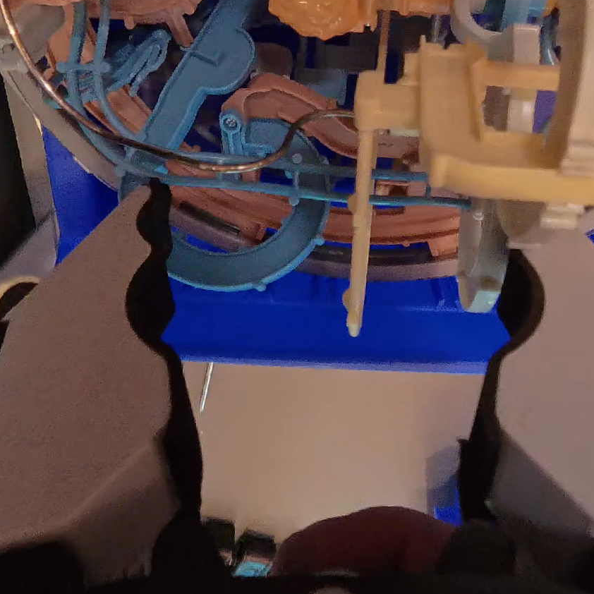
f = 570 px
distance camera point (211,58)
It's roughly 14.9 centimeters from the lens.
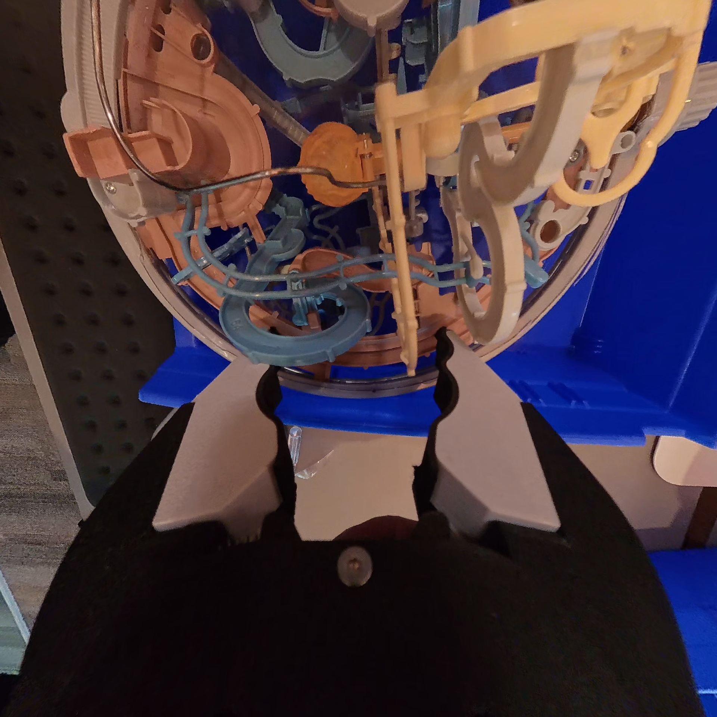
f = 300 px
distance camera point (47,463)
It's roughly 125.2 centimeters from the lens.
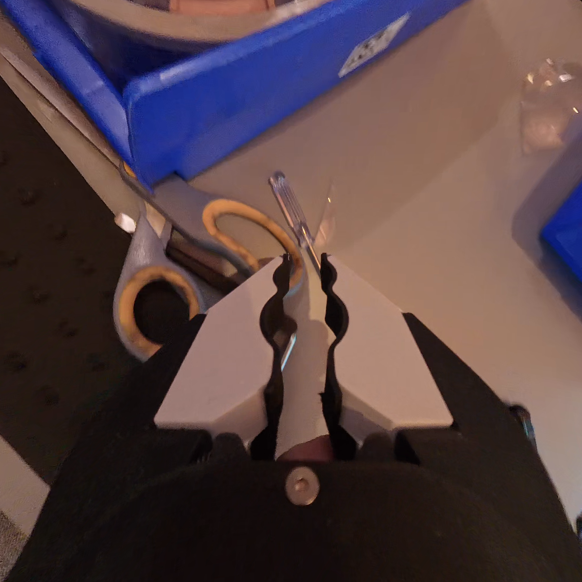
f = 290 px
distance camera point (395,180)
It's roughly 19.9 centimeters from the lens.
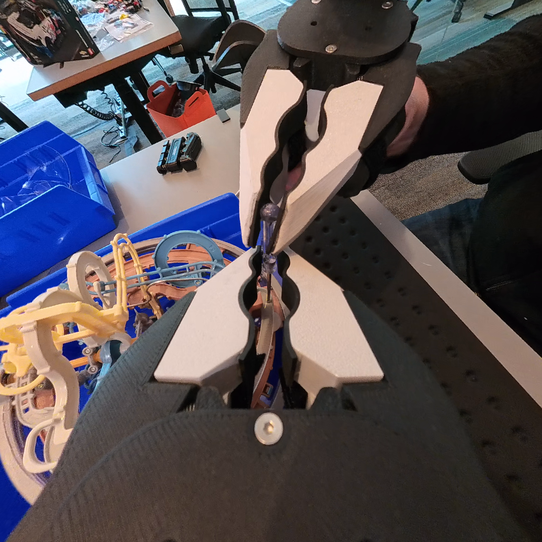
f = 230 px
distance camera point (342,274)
It's roughly 25.6 centimeters from the lens.
